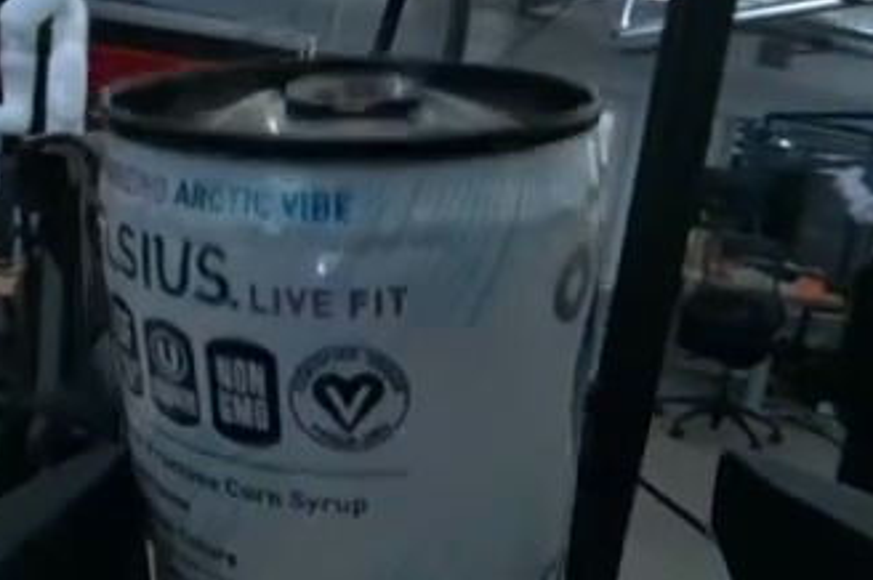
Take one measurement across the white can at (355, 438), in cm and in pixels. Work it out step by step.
Real span ≈ 4.9 cm
Edges: (131, 438), (573, 438)
Span in pixels = 573 − 131 = 442 px
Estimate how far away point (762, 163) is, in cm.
536.0
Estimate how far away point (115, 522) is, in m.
0.097
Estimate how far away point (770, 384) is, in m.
5.303
